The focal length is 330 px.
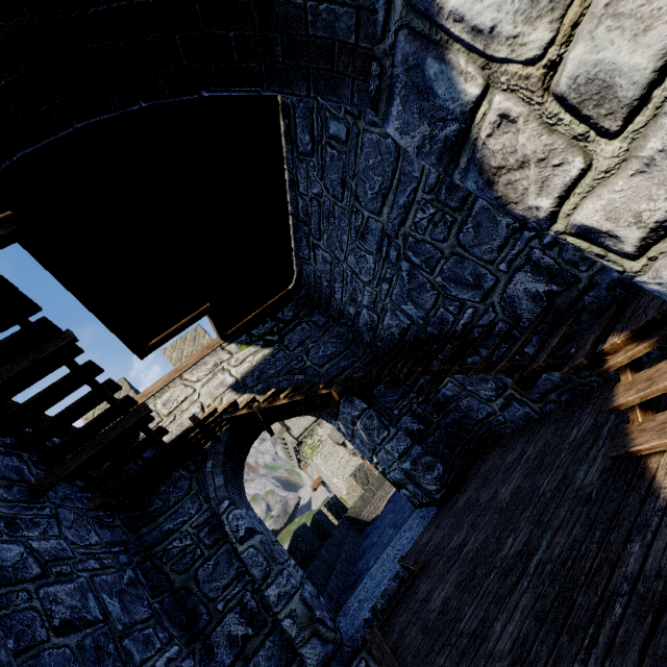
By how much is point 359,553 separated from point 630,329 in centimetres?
1154

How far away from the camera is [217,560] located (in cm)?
586

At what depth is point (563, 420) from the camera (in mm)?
4371

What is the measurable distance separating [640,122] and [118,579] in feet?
23.1

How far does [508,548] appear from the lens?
3.20m

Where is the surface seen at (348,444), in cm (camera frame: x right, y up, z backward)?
(176, -1293, -3884)

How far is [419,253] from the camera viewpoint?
5043 millimetres

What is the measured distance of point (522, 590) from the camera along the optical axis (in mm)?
2568

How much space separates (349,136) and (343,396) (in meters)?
4.92

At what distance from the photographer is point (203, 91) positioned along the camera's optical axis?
2.38 meters

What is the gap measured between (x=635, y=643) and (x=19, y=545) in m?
5.43

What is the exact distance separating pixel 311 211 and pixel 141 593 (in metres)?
6.84

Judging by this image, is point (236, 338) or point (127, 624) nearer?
point (127, 624)

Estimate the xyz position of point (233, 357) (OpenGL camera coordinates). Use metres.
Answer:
(-2.34, -0.58, -7.86)

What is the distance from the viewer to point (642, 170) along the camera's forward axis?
149cm

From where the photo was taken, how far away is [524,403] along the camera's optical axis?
5.43 m

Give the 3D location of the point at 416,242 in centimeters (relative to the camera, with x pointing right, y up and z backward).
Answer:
(123, 135, -495)

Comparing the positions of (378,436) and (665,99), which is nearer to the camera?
(665,99)

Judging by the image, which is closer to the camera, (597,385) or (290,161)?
(597,385)

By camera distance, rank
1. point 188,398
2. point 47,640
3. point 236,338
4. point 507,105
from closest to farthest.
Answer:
point 507,105, point 47,640, point 188,398, point 236,338

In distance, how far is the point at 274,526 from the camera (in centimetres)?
7394

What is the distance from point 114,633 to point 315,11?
20.7 ft

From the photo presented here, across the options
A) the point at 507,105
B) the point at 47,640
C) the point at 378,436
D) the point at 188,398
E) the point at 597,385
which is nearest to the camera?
the point at 507,105
